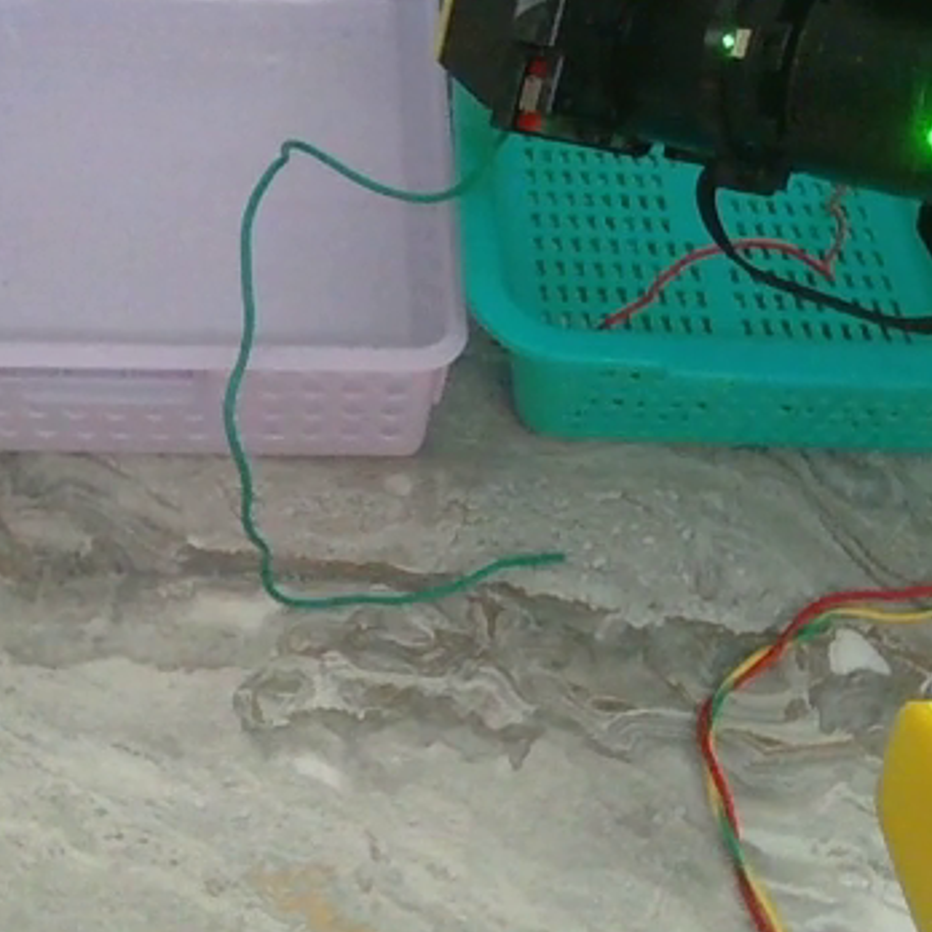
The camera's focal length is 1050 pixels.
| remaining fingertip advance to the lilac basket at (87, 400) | 0.27 m. |
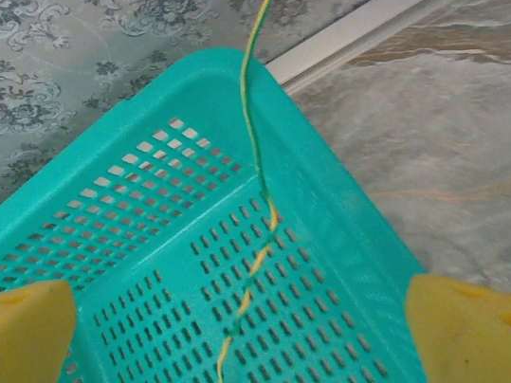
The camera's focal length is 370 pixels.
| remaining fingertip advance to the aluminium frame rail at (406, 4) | 0.20 m. |
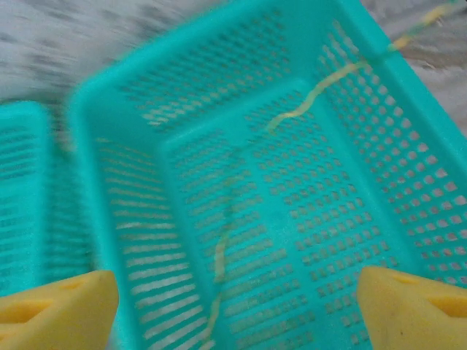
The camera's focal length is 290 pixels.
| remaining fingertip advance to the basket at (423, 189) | 0.12 m. |
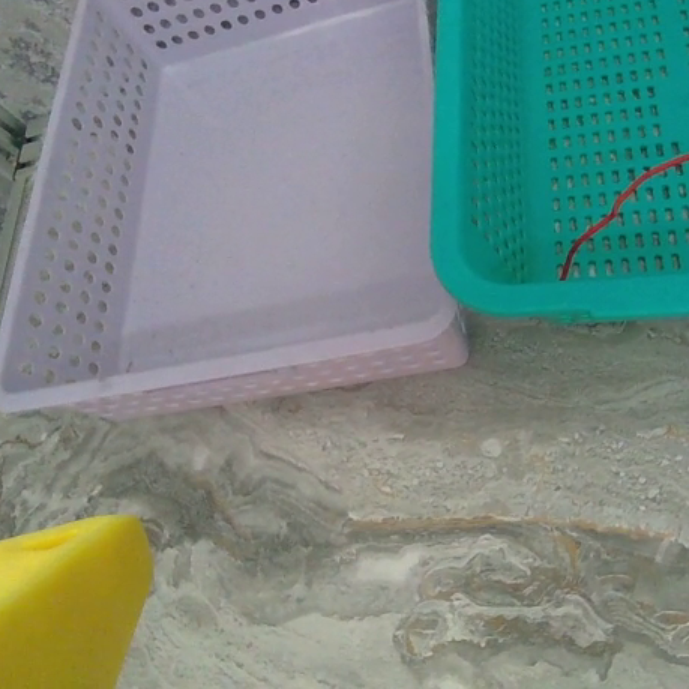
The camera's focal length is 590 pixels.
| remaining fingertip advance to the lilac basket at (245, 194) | 0.35 m. |
